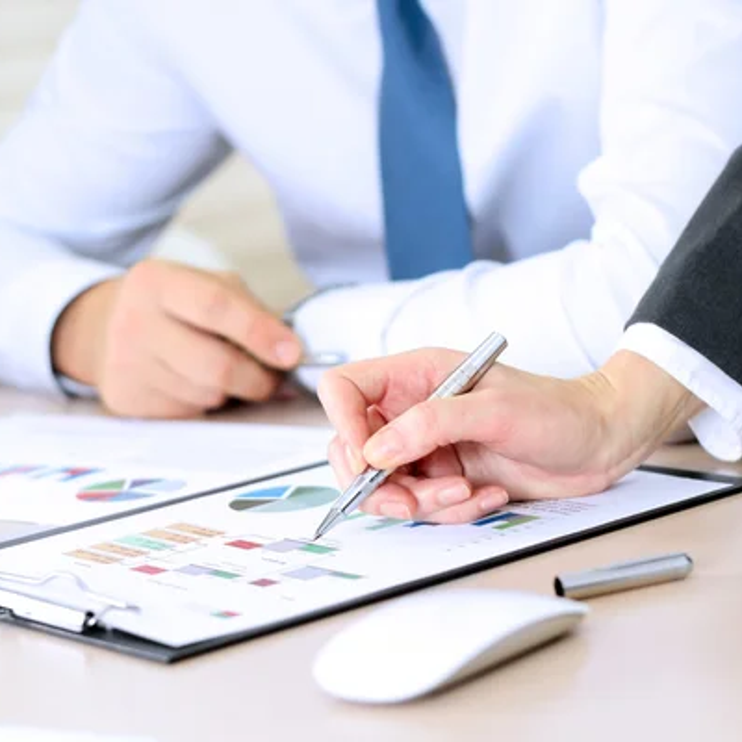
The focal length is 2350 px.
[INFO] camera-to-white document at (282, 562) distance: 93.3 centimetres.
[INFO] camera depth of the silver pen at (442, 392): 100.1 centimetres.
[INFO] the clipboard metal clip at (32, 598) range from camera: 89.4 centimetres.
[INFO] range to the black clipboard at (364, 600): 87.9 centimetres.
[INFO] nearest pick (pixel (243, 611), pixel (364, 392)): Pixel (243, 611).
[INFO] nearest to cam (pixel (581, 423)|the white computer mouse at (436, 640)): The white computer mouse at (436, 640).
[INFO] camera depth of pixel (590, 351): 116.6 centimetres.
